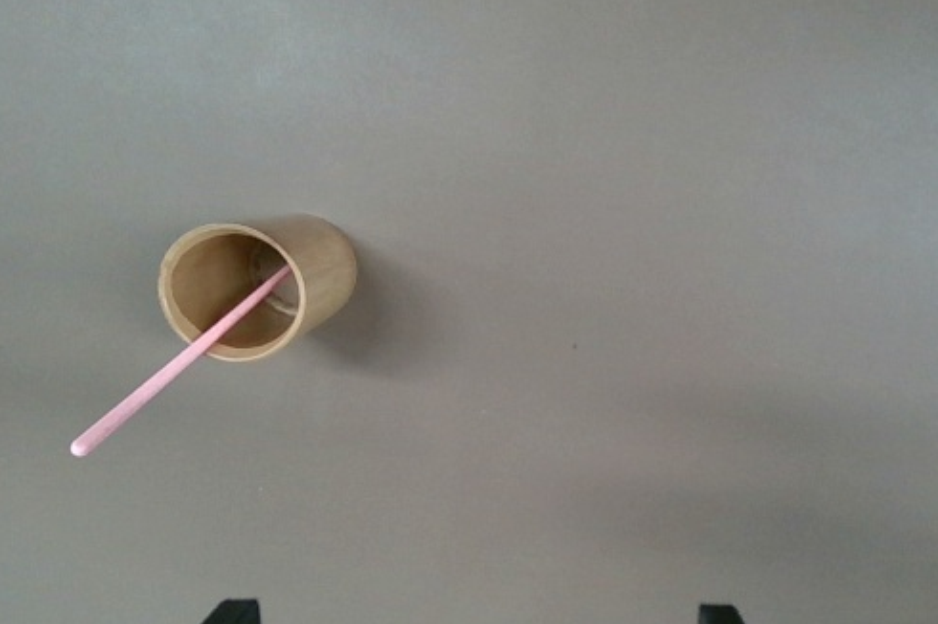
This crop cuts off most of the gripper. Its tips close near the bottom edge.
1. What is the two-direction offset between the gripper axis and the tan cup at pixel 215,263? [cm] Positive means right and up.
(-19.8, 8.0)
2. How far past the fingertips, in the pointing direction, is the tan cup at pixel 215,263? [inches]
13.2
